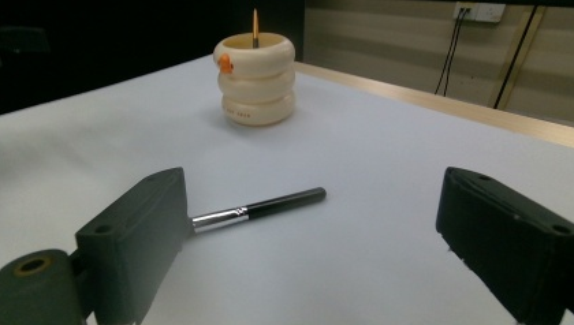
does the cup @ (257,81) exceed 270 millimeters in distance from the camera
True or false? True
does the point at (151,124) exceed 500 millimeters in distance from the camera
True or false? False
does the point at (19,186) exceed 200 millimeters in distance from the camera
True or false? True
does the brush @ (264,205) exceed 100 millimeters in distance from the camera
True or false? True
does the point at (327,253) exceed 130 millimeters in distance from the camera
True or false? True
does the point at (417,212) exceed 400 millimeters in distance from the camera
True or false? False
